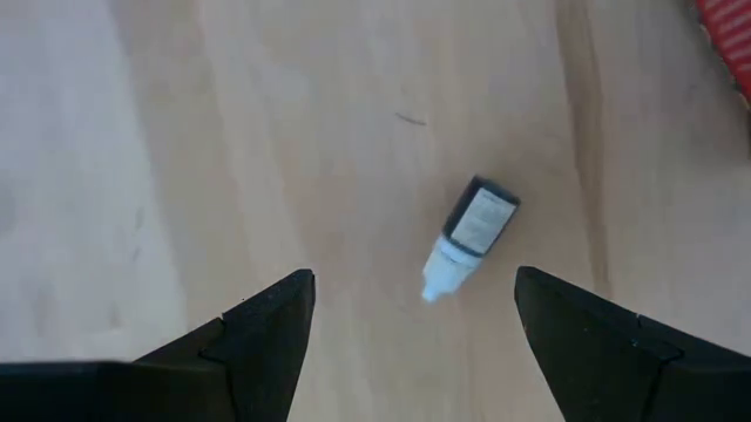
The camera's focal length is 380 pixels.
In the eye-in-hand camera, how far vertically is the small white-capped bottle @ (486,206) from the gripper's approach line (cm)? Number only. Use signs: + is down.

-1.5

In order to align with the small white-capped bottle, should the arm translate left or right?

right

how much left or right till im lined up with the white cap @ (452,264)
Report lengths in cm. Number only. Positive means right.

1.6

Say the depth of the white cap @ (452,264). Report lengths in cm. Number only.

13.4

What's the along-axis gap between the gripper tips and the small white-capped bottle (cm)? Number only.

2.4

